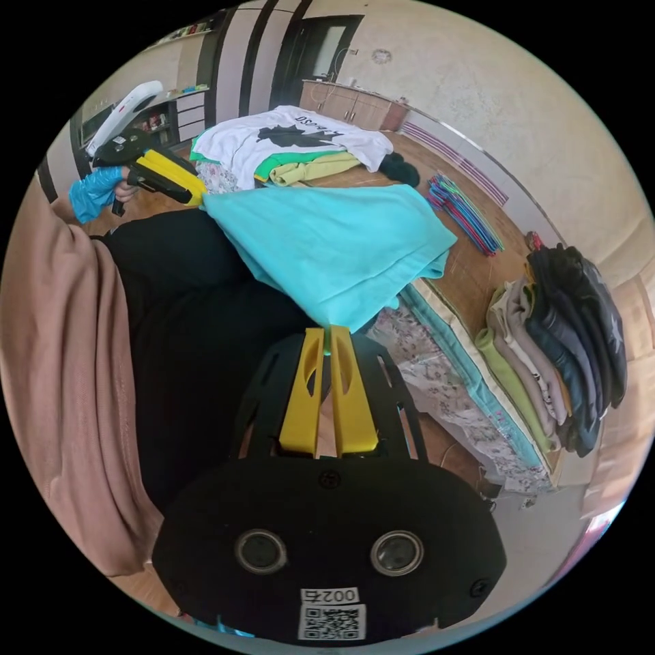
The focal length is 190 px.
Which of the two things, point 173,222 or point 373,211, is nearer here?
point 173,222

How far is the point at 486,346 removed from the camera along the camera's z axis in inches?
15.63

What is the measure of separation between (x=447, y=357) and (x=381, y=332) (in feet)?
0.723

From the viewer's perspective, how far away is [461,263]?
0.535 m

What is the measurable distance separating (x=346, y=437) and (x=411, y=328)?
494 mm

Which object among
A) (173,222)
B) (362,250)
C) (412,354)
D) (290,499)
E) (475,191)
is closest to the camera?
(290,499)

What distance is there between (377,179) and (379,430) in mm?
852

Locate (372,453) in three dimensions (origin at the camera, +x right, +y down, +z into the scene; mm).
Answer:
(15, 43, 59)

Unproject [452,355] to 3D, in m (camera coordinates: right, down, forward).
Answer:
(0.329, 0.064, 0.456)

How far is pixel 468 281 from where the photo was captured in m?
0.510

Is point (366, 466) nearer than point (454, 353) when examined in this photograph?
Yes

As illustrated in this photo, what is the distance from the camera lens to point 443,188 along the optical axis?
55.5cm

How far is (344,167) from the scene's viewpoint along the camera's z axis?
0.554 m

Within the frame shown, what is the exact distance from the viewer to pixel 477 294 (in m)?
0.505

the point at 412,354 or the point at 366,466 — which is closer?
the point at 366,466

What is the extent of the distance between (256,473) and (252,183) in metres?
0.672

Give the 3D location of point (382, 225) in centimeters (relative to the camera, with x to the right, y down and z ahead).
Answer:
(12.6, -25.5, 41.3)

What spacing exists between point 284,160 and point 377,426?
2.158 feet

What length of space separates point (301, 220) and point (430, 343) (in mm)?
439

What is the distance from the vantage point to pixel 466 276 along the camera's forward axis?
51.6 cm

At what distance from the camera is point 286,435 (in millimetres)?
62

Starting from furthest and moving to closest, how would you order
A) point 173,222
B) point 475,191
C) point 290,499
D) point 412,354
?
point 475,191, point 412,354, point 173,222, point 290,499

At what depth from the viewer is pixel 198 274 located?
242 millimetres
